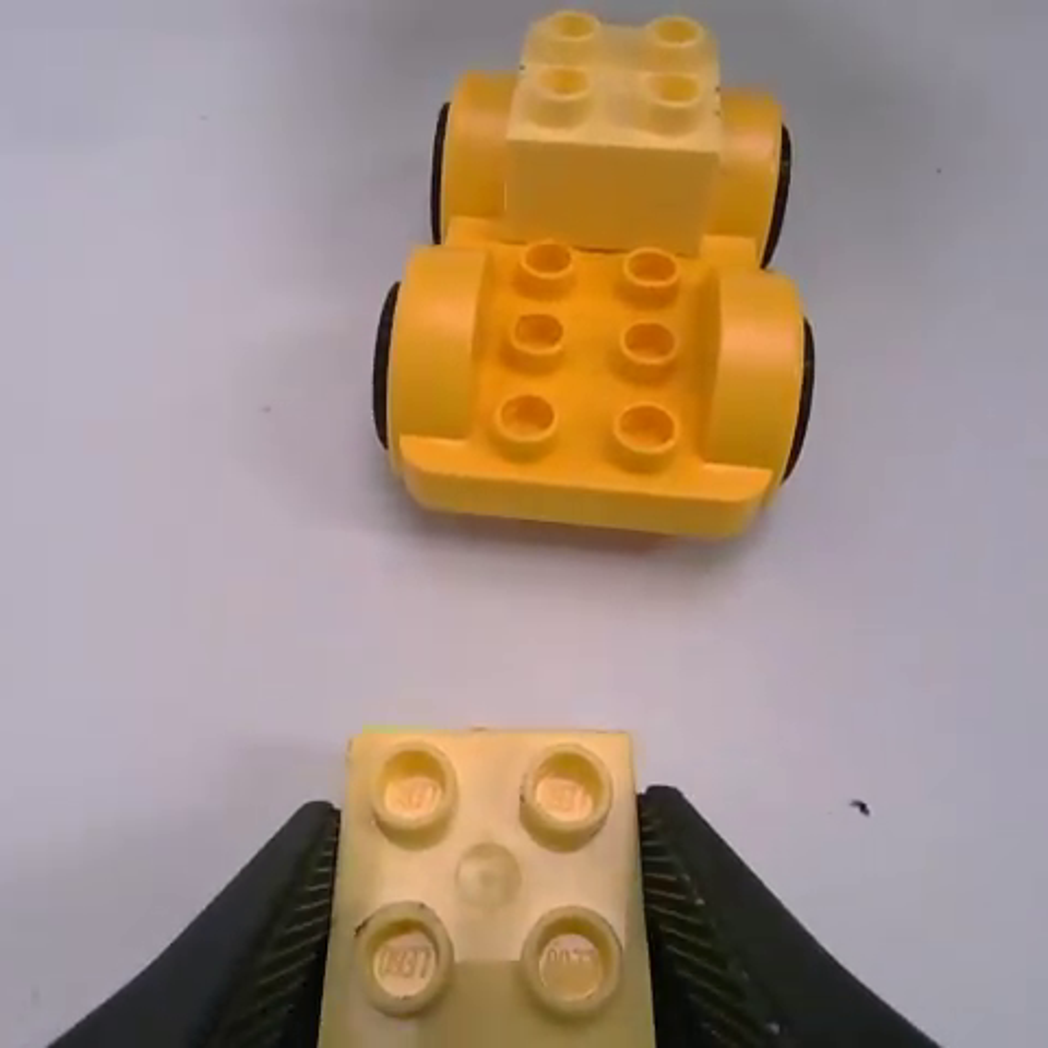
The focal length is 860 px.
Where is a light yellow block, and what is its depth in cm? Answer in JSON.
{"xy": [614, 153], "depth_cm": 12.4}
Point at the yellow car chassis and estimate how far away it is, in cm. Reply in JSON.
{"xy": [592, 487], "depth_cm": 11.4}
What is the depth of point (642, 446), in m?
0.116
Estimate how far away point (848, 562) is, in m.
0.131
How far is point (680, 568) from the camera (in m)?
0.130
